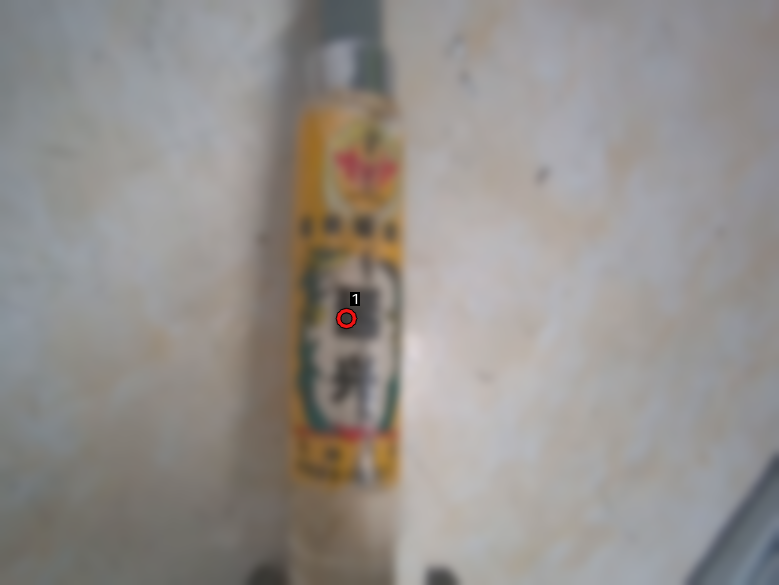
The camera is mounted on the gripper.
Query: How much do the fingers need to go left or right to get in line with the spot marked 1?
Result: Right 0.1cm
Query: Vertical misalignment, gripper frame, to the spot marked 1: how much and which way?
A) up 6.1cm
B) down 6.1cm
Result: A
